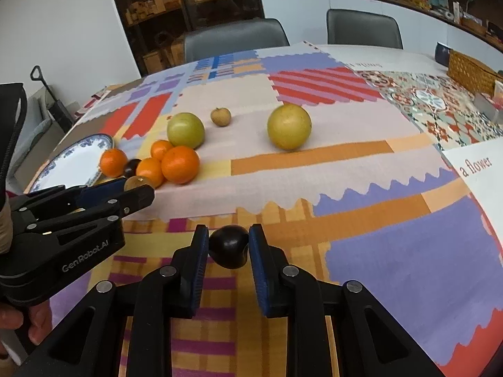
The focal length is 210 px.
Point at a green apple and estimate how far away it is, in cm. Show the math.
Pixel: (185, 128)
Opposite edges: (167, 127), (204, 132)
Apparent span = √((204 - 167)² + (132 - 127)²) = 37 px
True span ≈ 4.6 cm
Depth = focal length · true span / apparent span = 210 · 4.6 / 37 = 26.1 cm
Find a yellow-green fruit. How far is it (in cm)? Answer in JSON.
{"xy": [289, 124], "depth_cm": 20.5}
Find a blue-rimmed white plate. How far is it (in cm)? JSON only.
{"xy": [75, 166], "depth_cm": 31.1}
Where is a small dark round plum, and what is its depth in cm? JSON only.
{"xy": [229, 240], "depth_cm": 11.3}
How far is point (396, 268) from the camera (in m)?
0.113
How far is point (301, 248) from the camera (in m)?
0.150
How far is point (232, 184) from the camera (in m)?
0.212
